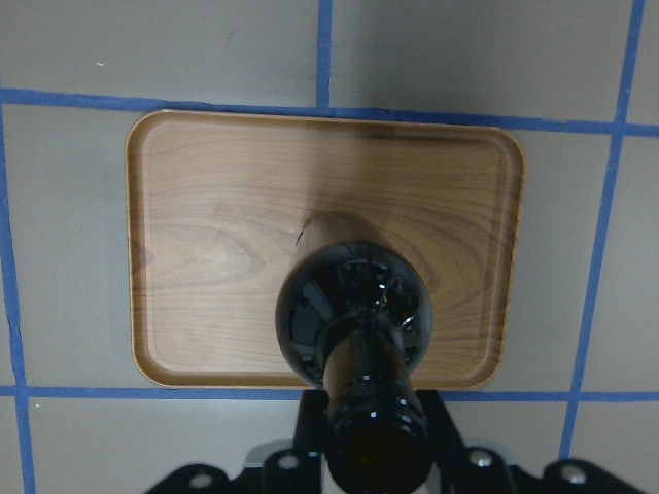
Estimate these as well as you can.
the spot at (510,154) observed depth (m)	0.383
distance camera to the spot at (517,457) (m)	0.446
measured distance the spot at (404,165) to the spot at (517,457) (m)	0.295
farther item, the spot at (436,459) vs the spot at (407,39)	spot at (407,39)
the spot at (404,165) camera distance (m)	0.379
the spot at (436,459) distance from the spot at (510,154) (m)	0.312
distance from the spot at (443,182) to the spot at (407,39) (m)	0.113
